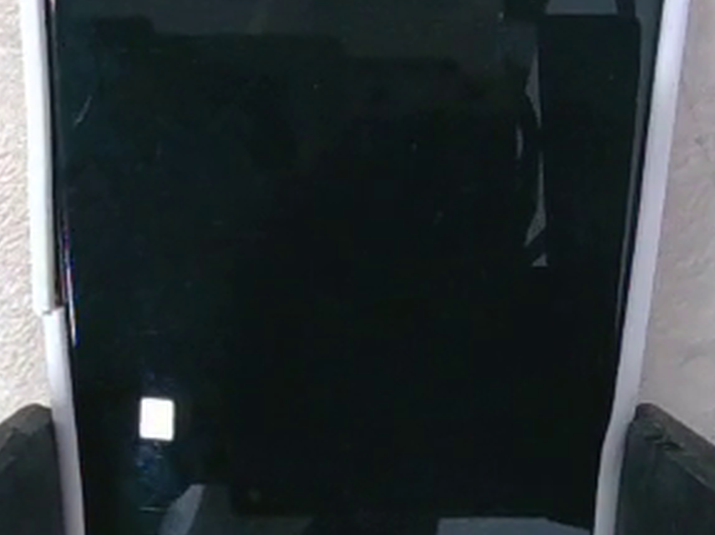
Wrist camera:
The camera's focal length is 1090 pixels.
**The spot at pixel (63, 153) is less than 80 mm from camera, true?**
No

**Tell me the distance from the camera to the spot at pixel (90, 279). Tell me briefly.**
Somewhere near 138 mm.

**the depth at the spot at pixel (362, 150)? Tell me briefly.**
133 mm.

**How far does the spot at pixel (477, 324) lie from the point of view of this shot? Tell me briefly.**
Estimated at 139 mm.

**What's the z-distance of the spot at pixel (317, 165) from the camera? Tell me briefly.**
About 134 mm.

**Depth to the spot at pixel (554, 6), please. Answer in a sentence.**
The spot at pixel (554, 6) sits about 128 mm away.

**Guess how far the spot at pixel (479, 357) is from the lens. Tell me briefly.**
Estimated at 140 mm.

